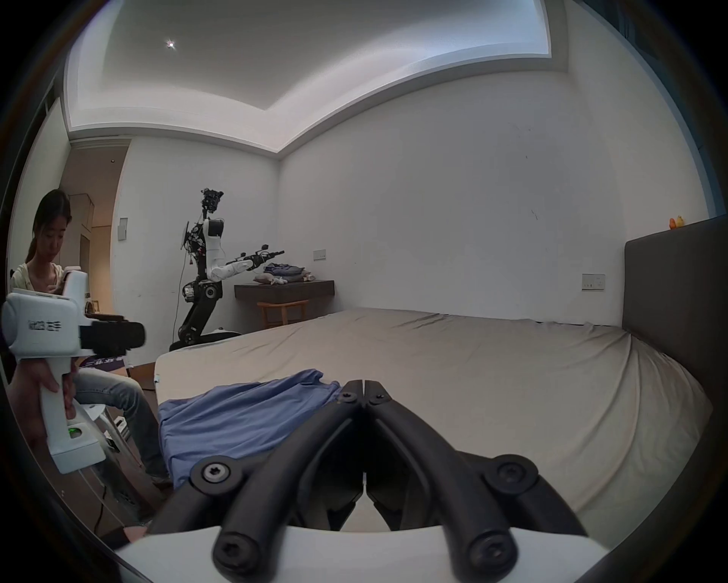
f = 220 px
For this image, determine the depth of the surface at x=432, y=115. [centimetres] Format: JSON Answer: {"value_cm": 127.2}
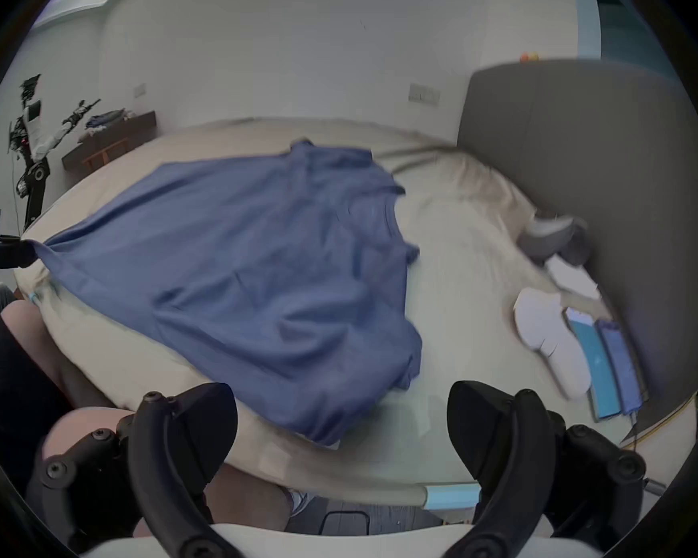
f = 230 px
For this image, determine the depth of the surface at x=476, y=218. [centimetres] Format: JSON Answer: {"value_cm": 35.2}
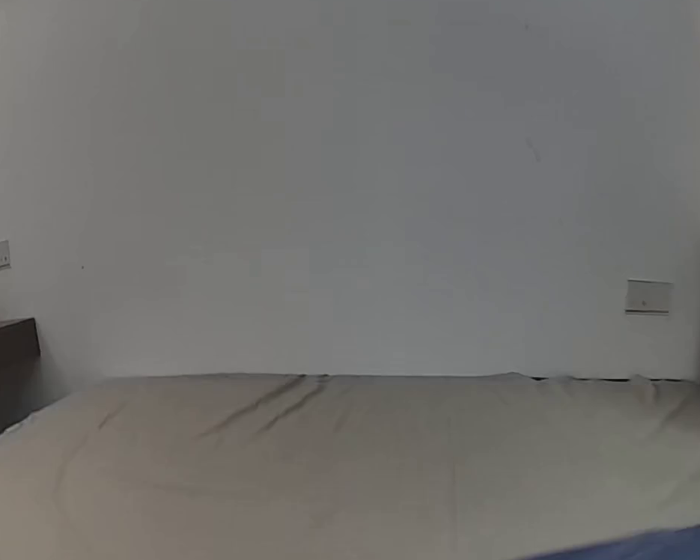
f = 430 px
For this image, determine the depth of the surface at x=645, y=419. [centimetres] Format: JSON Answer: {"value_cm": 78.8}
